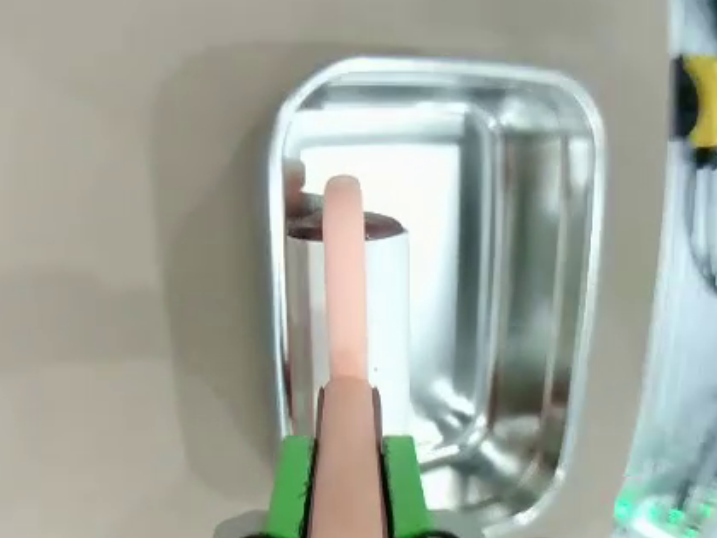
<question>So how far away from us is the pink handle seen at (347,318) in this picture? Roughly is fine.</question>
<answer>It's about 157 mm away.</answer>
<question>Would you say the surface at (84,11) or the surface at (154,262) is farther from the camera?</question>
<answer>I'd go with the surface at (154,262).</answer>
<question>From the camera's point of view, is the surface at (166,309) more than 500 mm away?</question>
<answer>No</answer>
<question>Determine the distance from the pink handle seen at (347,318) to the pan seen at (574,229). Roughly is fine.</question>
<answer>120 mm or so.</answer>
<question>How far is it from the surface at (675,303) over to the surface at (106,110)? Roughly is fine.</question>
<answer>Around 558 mm.</answer>
